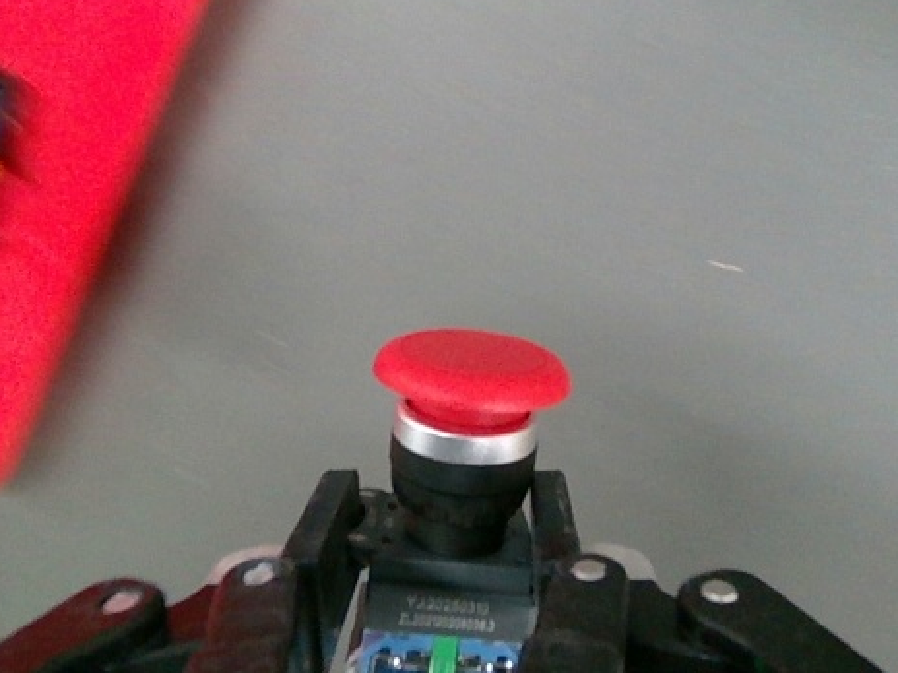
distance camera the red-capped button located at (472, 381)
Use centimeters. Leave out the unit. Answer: 13.9
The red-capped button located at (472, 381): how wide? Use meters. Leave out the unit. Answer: 0.038
